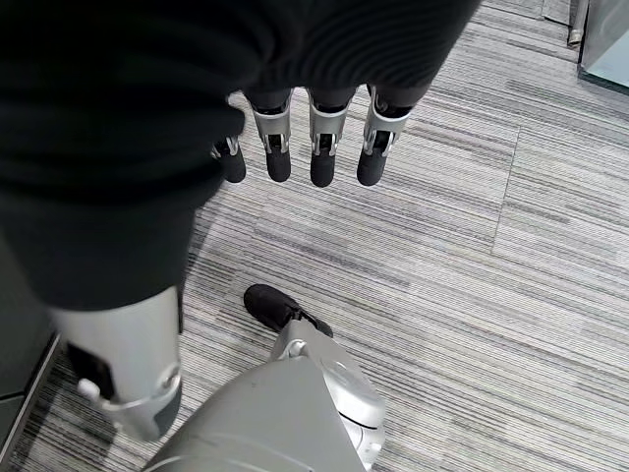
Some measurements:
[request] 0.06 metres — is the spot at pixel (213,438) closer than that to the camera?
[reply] No
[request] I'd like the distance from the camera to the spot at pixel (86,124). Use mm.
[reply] 46 millimetres
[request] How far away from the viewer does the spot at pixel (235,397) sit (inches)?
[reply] 6.2 inches
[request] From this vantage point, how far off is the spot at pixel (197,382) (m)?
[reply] 0.542 metres
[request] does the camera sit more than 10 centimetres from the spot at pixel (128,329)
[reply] No
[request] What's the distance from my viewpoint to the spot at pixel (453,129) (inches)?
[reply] 26.6 inches
